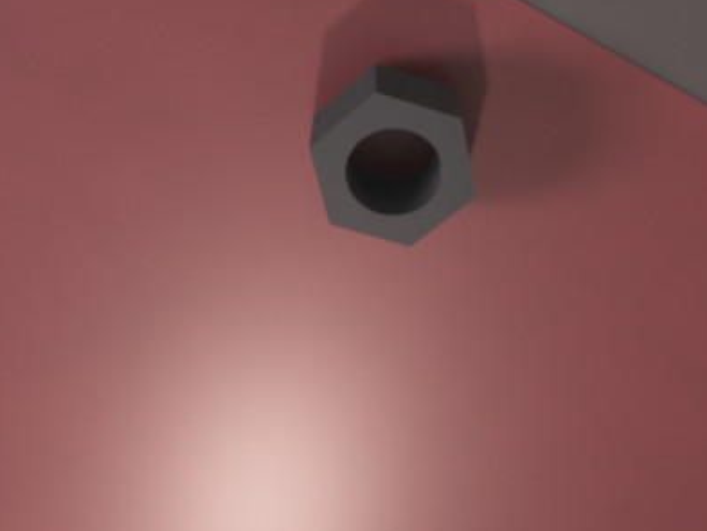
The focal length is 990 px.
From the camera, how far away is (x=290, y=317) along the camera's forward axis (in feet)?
0.808

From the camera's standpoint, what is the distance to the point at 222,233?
0.234 m

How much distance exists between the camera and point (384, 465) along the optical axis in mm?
272

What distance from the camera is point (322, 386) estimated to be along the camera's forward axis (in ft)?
0.845

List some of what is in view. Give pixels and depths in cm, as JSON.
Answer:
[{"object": "nut", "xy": [398, 197], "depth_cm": 21.8}]

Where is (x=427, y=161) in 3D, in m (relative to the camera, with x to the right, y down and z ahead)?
(0.017, -0.024, 0.223)

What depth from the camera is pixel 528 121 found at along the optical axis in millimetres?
217

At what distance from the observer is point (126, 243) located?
236 millimetres

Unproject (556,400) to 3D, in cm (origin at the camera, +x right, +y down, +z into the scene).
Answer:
(5.3, 3.5, 25.9)

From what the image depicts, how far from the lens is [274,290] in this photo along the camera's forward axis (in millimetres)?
242

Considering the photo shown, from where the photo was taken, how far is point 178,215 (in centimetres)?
23.1
